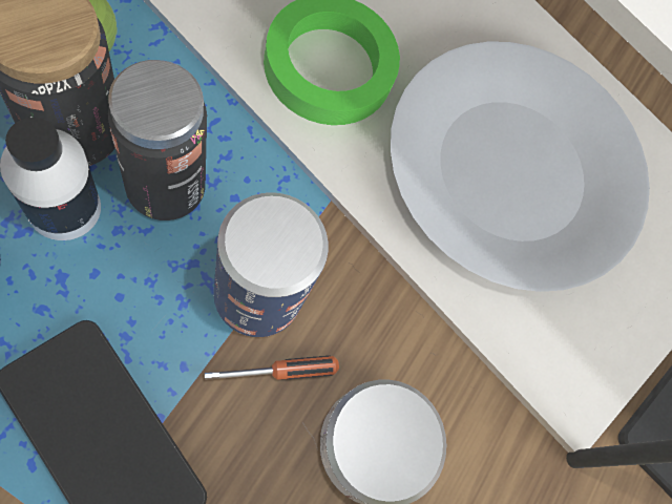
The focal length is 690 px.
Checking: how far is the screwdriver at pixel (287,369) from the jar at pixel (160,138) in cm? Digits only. 18.7
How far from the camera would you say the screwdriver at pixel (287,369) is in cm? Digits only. 49.5
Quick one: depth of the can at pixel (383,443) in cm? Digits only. 47.0
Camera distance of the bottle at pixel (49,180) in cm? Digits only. 43.2
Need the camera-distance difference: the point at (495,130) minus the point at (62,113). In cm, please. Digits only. 14.5
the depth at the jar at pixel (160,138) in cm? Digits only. 40.8
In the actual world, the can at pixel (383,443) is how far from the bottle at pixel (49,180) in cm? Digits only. 27.7
